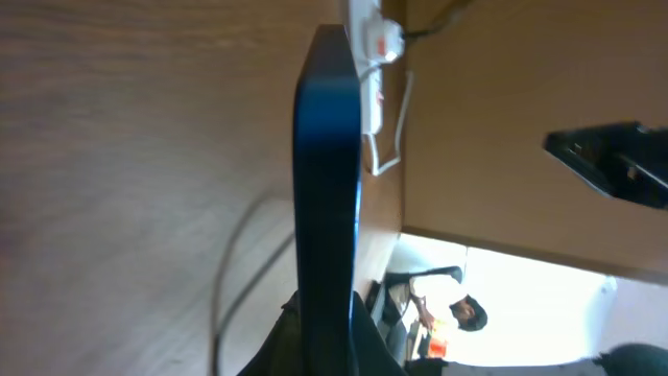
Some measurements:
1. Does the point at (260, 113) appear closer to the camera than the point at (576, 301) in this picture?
Yes.
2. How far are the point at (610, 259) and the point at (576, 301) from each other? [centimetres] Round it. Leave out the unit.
178
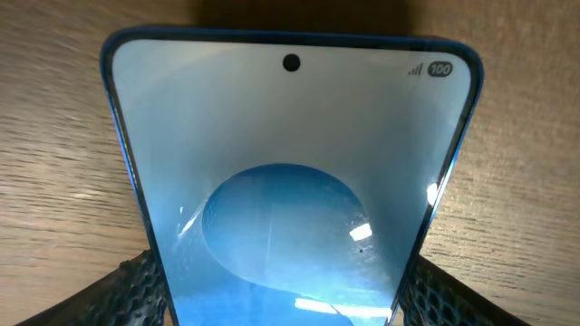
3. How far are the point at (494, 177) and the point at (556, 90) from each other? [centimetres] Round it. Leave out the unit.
3
